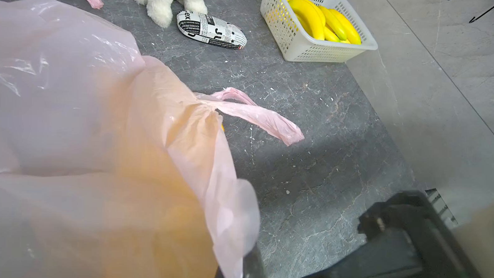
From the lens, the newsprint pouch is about 17.6 inches away.
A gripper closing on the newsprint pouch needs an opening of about 2.2 inches.
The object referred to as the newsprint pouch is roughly 6.2 inches long.
